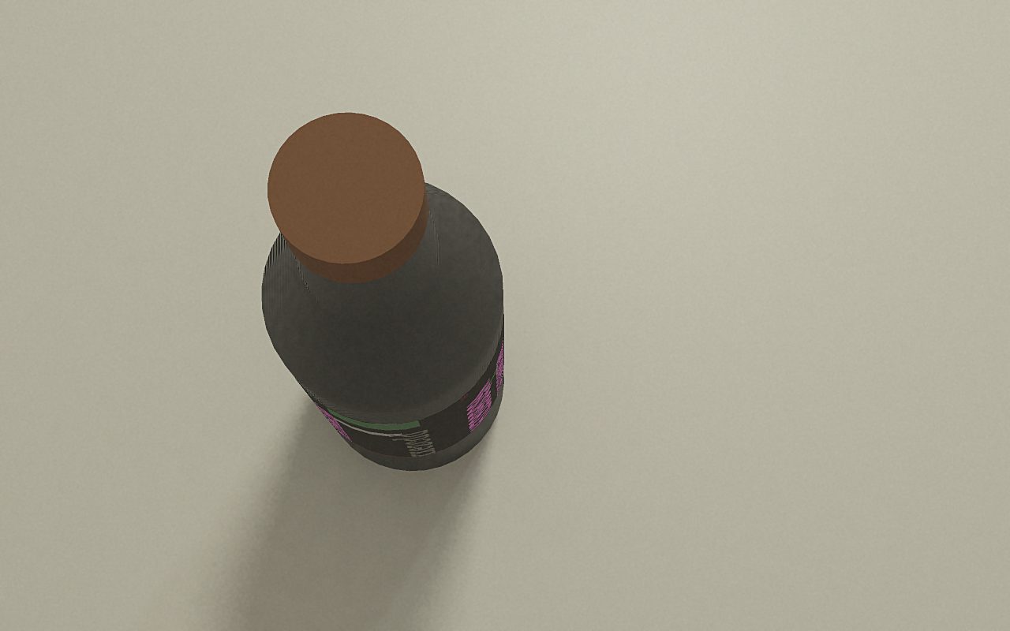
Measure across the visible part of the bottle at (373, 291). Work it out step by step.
Real size: about 5.9 cm
Opposite edges: (261, 291), (503, 291)
Apparent size = 503 - 261 = 242 px
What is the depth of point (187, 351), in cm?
53.5
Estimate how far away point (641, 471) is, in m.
0.527
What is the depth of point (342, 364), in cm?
37.4
